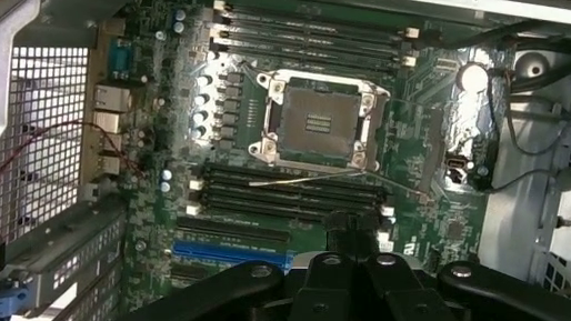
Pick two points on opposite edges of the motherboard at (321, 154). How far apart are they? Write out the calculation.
True size ≈ 30.2 cm
Endpoints: (100, 142), (493, 164)
Apparent size = √((493 - 100)² + (164 - 142)²) = 394 px
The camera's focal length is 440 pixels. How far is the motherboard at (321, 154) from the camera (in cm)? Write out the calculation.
Distance from the camera = focal length × true size / apparent size = 440 × 30.2 / 394 = 33.7 cm
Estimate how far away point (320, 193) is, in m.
0.342
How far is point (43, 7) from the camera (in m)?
0.207
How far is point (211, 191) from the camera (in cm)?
33.7
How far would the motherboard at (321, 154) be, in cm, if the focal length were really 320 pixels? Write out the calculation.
Distance from the camera = focal length × true size / apparent size = 320 × 30.2 / 394 = 24.5 cm
